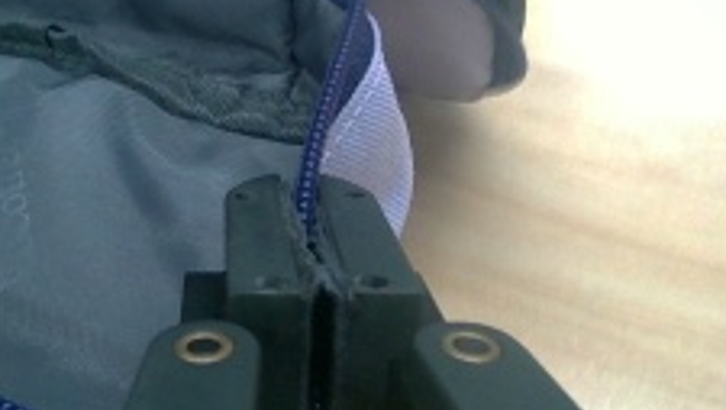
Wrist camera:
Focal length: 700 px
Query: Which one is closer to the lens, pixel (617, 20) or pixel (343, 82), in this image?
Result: Pixel (343, 82) is closest.
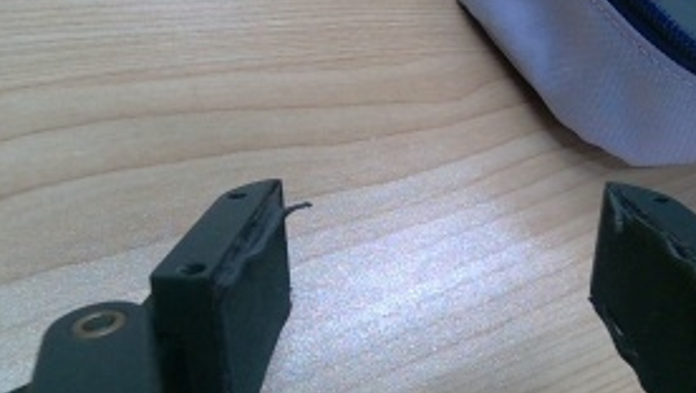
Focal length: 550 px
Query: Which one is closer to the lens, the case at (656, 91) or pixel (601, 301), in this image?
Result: Pixel (601, 301) is closest.
